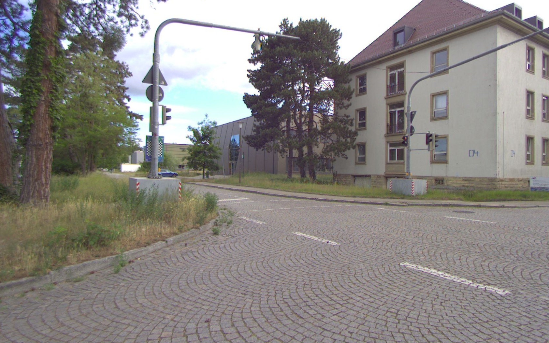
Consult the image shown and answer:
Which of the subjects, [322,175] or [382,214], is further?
[322,175]

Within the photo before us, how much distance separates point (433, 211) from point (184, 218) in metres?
8.57

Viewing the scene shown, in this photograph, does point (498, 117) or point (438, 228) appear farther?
point (498, 117)

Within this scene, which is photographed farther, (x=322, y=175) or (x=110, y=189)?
(x=322, y=175)

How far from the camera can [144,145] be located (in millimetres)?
10732

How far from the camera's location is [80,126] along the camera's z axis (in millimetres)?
35295

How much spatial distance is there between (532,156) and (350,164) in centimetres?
1526

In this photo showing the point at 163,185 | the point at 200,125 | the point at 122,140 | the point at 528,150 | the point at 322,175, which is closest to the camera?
the point at 163,185

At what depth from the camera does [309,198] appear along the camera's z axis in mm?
15707

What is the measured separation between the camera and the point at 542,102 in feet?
91.9

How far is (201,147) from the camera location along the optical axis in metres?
38.0

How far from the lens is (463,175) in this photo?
25.0m

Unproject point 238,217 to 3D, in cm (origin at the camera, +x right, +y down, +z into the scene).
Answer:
(-110, 135, 973)

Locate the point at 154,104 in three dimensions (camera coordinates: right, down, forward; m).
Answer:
(-4.03, -2.17, 10.64)

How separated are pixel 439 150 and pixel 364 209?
850 inches

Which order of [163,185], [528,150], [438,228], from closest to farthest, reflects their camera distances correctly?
[438,228] → [163,185] → [528,150]

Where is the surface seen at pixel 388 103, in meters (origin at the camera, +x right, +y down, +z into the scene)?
(11.25, -6.44, 31.76)

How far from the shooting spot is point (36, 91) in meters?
8.29

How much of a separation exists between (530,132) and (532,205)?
51.6 ft

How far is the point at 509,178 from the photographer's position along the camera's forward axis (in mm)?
24401

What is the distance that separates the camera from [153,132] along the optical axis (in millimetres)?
10627

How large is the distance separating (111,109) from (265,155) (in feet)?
73.1

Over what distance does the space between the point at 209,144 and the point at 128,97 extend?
19.5 m
